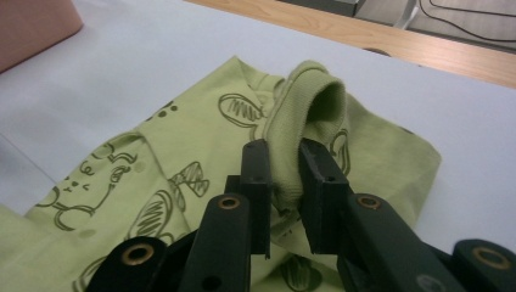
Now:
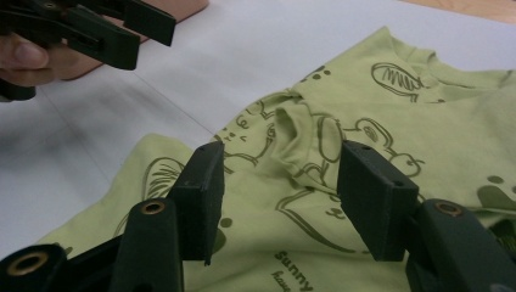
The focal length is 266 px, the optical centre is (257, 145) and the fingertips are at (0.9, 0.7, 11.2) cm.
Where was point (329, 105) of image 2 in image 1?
[171, 143]
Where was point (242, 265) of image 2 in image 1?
out of view
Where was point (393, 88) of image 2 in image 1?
[237, 119]
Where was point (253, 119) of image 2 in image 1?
[99, 164]
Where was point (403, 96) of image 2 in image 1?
[244, 128]
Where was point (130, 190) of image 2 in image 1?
out of view
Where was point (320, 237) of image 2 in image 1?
out of view
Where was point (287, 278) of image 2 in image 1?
out of view
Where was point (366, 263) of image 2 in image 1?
out of view
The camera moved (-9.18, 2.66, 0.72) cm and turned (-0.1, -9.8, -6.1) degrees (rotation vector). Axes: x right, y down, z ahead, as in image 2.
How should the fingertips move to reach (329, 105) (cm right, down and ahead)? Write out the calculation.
Match in image 1: (171, 143)
Lens distortion: small
Corrected for the turn = (171, 143) rotated by (0.1, 9.8, 6.1) degrees = (220, 136)
Shift in x = 220 - 329 = -109 px
Pixels from centre = 220 - 257 = -37 px
Depth = (focal length · move right - pixels from centre · move ahead) / shift = (266 · (-9.18) - (-37) · 0.72) / (-109) = (-2441.88 - (-26.64)) / (-109) = -2415.24 / (-109) = 22.2 cm
Right of the camera = (x - centre x) · depth / focal length = (329 - 257) · 22.2 / 266 = 6.0 cm
Down from the camera = (y - centre y) · depth / focal length = (105 - 145) · 22.2 / 266 = -3.3 cm
From the fingertips = (right, down, depth) - fingertips = (6.0, -3.3, 22.2) - (0.9, 0.7, 11.2) = (5.1, -4.0, 11.0) cm
Between the fingers? no
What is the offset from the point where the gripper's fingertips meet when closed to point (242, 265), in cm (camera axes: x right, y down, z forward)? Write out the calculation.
Match in image 1: out of view, so can't triangulate
Depth ≈ 13.8 cm
Right of the camera = (x - centre x) · depth / focal length = (242 - 257) · 13.8 / 266 = -0.8 cm
Down from the camera = (y - centre y) · depth / focal length = (265 - 145) · 13.8 / 266 = 6.2 cm
From the fingertips = (right, down, depth) - fingertips = (-0.8, 6.2, 13.8) - (0.9, 0.7, 11.2) = (-1.7, 5.5, 2.6) cm
Between the fingers? no
